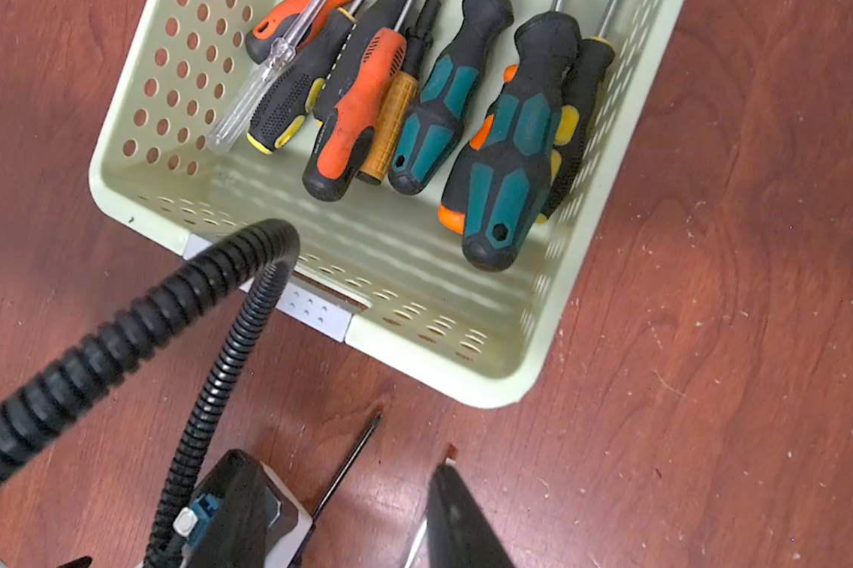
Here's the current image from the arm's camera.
Euclidean distance to the long-shafted screwdriver at pixel column 422, row 32 from fingertips = 22 cm
